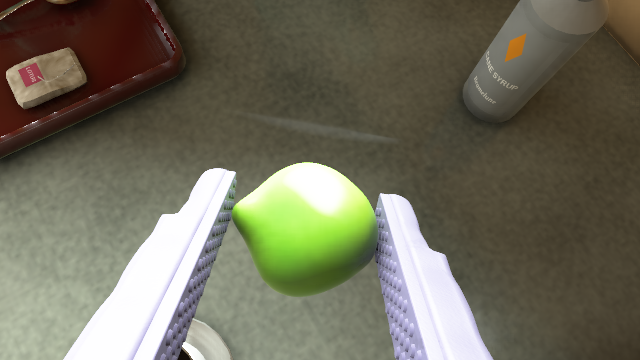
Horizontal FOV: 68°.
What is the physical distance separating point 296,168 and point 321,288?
0.123ft

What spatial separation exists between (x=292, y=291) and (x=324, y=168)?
0.128ft

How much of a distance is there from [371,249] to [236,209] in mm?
44

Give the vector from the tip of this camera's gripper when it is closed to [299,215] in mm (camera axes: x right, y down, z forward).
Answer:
(-1, 2, -32)

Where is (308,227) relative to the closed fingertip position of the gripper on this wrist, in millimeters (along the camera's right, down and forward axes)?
(2, 5, -34)

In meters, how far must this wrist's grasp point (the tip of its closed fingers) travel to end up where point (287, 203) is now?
0.029

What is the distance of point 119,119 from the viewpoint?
36.5 centimetres

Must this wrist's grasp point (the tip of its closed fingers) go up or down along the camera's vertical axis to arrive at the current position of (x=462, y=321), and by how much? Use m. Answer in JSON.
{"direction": "down", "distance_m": 0.023}

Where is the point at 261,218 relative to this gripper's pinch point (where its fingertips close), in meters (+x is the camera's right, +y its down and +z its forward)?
(-0.012, 0.003, -0.027)

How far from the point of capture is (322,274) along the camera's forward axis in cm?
13.6

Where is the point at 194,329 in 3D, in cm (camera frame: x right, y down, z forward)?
(-8.4, 10.0, 31.4)

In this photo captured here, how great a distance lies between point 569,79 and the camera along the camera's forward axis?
40.3cm

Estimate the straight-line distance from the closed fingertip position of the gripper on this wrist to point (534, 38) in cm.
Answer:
20.4

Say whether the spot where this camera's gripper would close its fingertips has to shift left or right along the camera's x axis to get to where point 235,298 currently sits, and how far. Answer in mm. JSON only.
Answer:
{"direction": "left", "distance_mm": 53}

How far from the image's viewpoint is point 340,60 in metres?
0.395

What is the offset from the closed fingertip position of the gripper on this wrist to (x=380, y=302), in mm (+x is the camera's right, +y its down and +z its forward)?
(48, 78, 163)

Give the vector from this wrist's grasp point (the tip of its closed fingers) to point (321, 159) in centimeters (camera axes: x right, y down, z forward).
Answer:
(0.6, -2.4, 19.6)

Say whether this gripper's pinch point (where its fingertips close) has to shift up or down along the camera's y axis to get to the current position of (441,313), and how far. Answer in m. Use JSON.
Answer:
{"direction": "down", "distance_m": 0.021}

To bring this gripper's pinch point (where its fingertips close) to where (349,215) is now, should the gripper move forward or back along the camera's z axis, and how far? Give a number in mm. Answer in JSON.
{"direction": "back", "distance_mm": 30}

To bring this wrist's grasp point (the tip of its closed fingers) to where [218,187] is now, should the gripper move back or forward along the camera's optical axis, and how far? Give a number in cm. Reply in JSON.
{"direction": "back", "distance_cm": 1.9}
